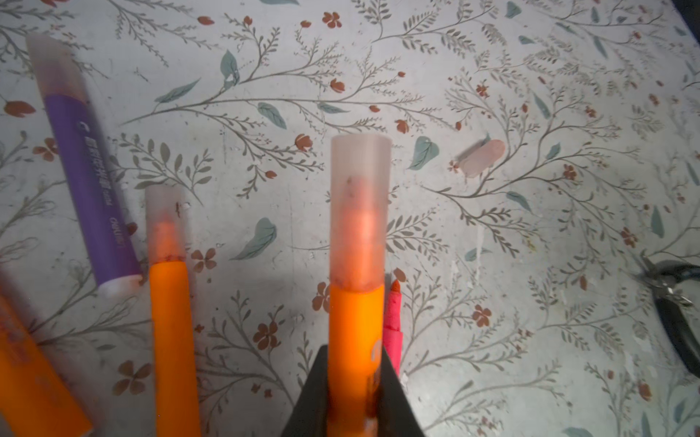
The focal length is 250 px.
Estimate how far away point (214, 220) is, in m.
0.135
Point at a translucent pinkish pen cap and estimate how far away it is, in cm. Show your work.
Pixel: (164, 197)
Edge pixels: (162, 185), (167, 261)
Apparent span = sqrt((167 - 162)**2 + (261 - 185)**2) = 76 px
Real span ~ 3.8 cm
Distance = focal length * real span / apparent span = 250 * 3.8 / 76 = 12.5 cm
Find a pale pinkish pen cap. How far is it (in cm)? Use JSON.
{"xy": [59, 70], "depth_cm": 12.9}
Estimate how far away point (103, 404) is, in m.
0.105
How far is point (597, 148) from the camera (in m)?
0.243
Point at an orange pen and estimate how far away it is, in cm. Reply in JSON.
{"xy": [171, 313], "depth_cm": 10.9}
